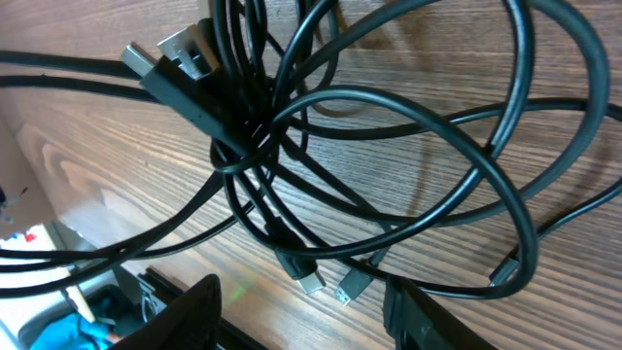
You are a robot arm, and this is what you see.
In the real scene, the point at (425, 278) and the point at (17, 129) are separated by 72.3 centimetres, point to point.
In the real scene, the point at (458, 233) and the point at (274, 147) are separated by 10.6 centimetres, point to point.
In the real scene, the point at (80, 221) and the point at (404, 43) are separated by 66.6 centimetres, point to point.
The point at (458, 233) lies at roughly 15.3 centimetres from the camera.
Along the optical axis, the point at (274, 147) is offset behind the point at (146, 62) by 2.5 centimetres.
